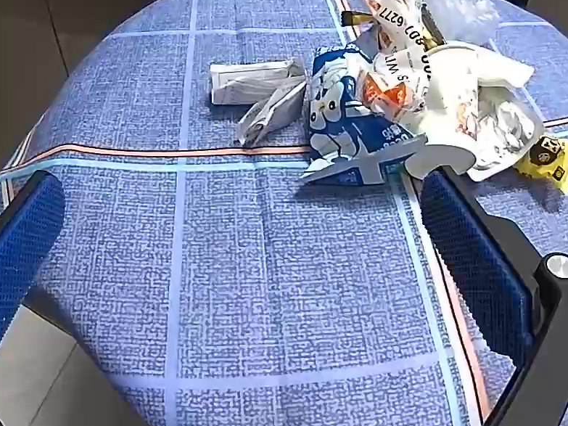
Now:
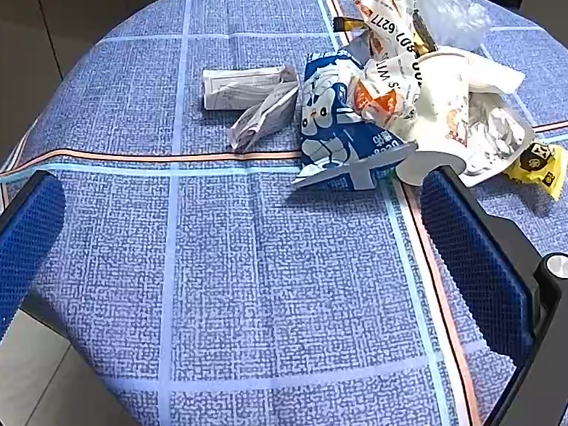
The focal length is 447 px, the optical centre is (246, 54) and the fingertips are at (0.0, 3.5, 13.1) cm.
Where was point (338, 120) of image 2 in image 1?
[347, 114]
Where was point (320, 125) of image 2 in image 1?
[329, 119]
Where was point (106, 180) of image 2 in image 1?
[113, 175]
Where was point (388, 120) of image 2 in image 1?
[397, 113]
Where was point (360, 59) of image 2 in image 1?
[369, 53]
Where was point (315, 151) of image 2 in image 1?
[323, 145]
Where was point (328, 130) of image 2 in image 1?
[337, 124]
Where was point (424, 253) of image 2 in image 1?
[433, 249]
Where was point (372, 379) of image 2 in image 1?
[382, 376]
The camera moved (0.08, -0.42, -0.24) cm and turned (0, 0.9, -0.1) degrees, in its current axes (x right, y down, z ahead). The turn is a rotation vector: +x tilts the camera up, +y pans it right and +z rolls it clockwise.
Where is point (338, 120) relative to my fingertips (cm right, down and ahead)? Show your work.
In image 1: (347, 114)
Lens distortion: small
Without the rotation = (347, 114) rotated by (0, -0.9, 0.1) degrees = (340, 114)
Disparity in y = 114 - 120 = -6 px, too small to triangulate
Depth ≈ 28.8 cm
Right of the camera = (x - centre x) · depth / focal length = (338 - 246) · 28.8 / 447 = 5.9 cm
Down from the camera = (y - centre y) · depth / focal length = (120 - 54) · 28.8 / 447 = 4.3 cm
From the fingertips = (right, down, depth) - fingertips = (5.9, 4.3, 28.8) - (0.0, 3.5, 13.1) = (5.9, 0.8, 15.7) cm
Between the fingers? no
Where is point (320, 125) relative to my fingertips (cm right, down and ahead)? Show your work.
In image 1: (329, 119)
Lens distortion: small
Without the rotation = (329, 119) rotated by (0, -0.9, 0.1) degrees = (322, 119)
Disparity in y = 119 - 125 = -6 px, too small to triangulate
Depth ≈ 29.9 cm
Right of the camera = (x - centre x) · depth / focal length = (320 - 246) · 29.9 / 447 = 4.9 cm
Down from the camera = (y - centre y) · depth / focal length = (125 - 54) · 29.9 / 447 = 4.7 cm
From the fingertips = (right, down, depth) - fingertips = (4.9, 4.7, 29.9) - (0.0, 3.5, 13.1) = (4.9, 1.2, 16.8) cm
Between the fingers? no
